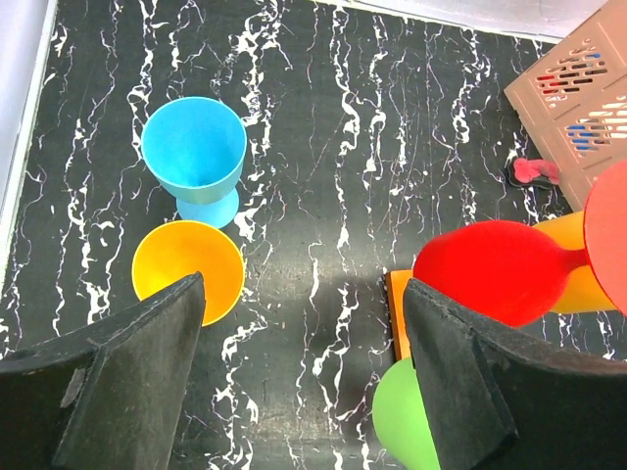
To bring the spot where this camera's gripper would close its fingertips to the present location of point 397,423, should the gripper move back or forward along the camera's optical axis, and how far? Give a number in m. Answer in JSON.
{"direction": "forward", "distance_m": 0.103}

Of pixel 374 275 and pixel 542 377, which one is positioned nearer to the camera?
pixel 542 377

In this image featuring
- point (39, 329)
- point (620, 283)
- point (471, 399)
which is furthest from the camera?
point (39, 329)

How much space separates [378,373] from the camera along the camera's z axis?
46.5 centimetres

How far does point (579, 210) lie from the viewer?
55.4cm

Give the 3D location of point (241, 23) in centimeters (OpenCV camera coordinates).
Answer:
(-9.0, -29.9, 53.1)

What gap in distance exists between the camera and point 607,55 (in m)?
0.44

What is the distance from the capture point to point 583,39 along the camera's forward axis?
46.0cm

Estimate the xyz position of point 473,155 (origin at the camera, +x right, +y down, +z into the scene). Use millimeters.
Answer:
(243, -120, 555)

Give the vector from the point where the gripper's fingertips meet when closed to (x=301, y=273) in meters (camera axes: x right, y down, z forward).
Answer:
(-0.004, 0.025, 0.324)

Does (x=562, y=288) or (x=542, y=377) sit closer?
(x=542, y=377)

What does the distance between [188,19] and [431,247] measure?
1.496 feet

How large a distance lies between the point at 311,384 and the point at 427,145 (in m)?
0.36

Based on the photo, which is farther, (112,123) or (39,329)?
(112,123)

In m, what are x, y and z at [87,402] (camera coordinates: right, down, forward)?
(-0.041, 0.031, 0.071)

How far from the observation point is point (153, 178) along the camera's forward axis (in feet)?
1.52

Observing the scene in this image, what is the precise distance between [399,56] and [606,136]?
0.29m

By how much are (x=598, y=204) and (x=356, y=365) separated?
13.95 inches

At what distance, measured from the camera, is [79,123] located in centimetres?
46.1

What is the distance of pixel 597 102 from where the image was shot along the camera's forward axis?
475mm

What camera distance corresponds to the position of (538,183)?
0.55 m

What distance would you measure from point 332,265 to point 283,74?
270 millimetres

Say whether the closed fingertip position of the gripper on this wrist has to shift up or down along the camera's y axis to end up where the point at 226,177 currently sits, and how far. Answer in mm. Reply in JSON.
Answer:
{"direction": "up", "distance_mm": 67}

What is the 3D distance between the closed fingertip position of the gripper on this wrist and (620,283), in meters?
0.13

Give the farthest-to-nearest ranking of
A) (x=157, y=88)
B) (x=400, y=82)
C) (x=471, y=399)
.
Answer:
(x=400, y=82) > (x=157, y=88) > (x=471, y=399)

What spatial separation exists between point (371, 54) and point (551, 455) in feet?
1.92

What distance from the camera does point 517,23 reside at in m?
0.61
